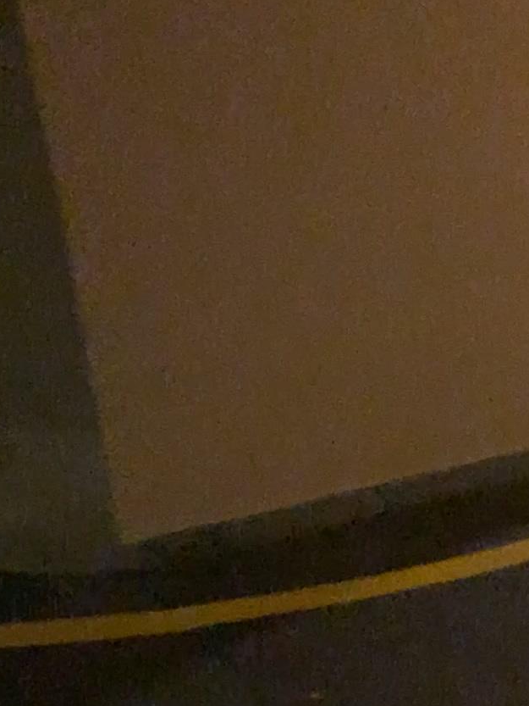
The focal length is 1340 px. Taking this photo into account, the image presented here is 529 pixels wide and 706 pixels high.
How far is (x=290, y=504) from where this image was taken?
448cm

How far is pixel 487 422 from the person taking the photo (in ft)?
15.4

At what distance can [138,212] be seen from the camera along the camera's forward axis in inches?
165

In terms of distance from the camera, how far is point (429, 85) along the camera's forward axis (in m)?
4.44

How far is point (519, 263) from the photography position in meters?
4.65

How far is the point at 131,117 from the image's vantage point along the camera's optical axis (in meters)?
4.12

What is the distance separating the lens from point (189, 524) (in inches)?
173

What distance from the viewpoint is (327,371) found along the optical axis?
14.7 ft

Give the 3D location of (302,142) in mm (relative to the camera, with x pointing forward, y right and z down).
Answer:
(4328, 125, -672)

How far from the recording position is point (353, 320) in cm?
448

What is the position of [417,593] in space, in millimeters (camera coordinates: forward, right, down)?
(3770, 433, 683)
